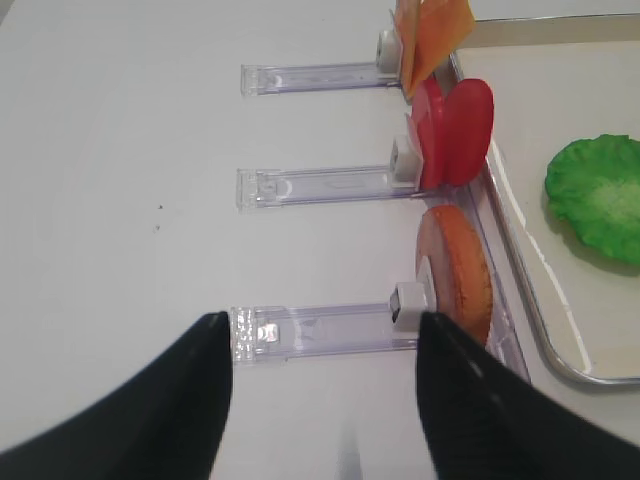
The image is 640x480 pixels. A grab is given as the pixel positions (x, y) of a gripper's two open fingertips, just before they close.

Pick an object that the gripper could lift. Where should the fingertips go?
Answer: [[402, 104], [504, 137]]

